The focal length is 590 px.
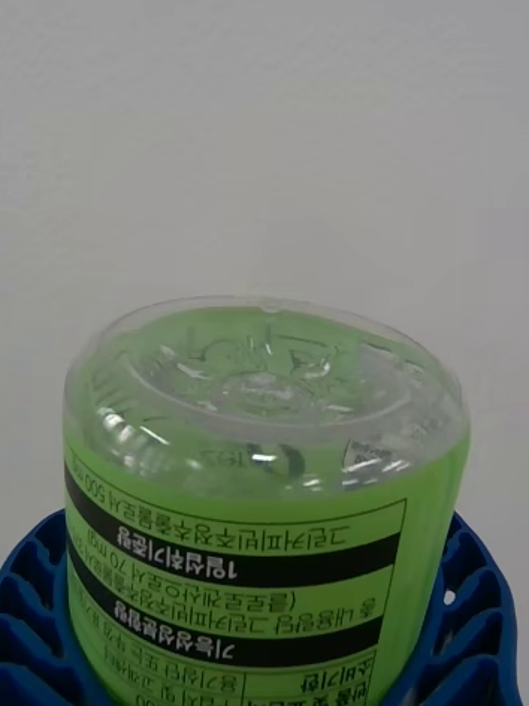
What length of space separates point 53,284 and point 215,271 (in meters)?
0.060

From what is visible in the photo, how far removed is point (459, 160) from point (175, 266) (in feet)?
0.334

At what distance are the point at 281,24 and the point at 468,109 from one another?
0.066 meters

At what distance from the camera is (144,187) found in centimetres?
19.4

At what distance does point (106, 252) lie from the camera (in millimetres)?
203

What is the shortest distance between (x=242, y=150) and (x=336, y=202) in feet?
0.118

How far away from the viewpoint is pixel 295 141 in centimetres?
19.0

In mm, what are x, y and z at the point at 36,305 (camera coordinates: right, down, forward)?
(-84, -17, 214)

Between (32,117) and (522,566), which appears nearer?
(32,117)

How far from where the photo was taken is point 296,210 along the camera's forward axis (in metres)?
0.198

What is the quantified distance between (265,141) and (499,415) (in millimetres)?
129

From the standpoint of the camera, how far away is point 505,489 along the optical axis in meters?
0.229

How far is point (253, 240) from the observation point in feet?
0.659

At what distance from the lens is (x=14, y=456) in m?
0.245

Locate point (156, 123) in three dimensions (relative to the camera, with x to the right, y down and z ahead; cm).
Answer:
(-3.6, -7.6, 18.7)

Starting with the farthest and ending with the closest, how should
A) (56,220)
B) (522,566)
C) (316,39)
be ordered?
(522,566) > (56,220) > (316,39)

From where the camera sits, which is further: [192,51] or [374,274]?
[374,274]

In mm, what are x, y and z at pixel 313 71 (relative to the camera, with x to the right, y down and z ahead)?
(16, -90, 182)

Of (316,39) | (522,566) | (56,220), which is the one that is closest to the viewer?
(316,39)

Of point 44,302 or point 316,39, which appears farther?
point 44,302

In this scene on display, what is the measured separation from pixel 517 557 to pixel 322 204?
0.158 meters

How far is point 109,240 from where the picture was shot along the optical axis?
20.1 cm

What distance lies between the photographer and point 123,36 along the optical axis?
0.585 ft
